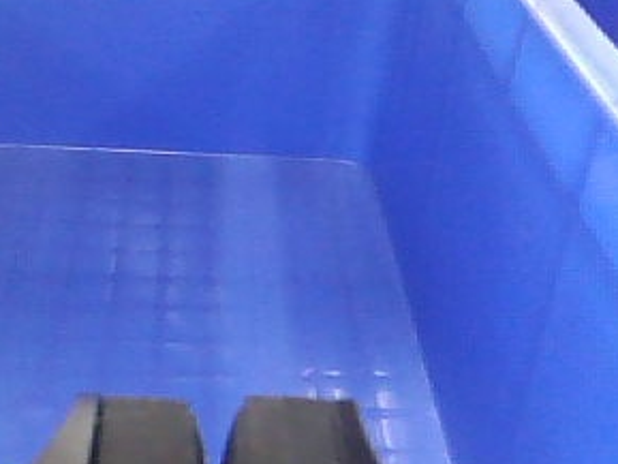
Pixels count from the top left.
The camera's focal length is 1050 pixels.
What's the depth of the surface at (332, 199) in this frame? (in meters)
Answer: 0.513
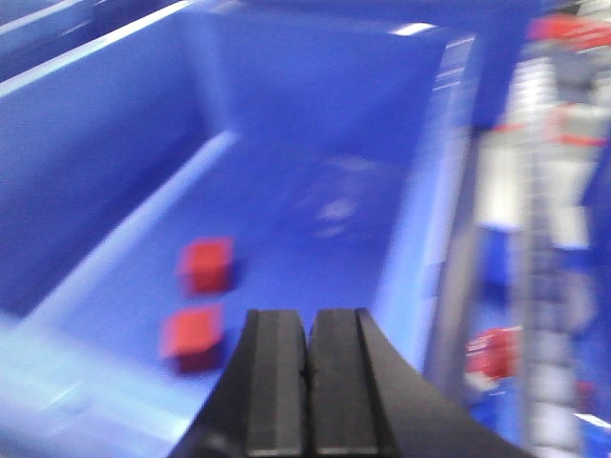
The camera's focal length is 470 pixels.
What's the depth of the blue bin seen at (115, 134) in this frame? (in meters)
Answer: 0.497
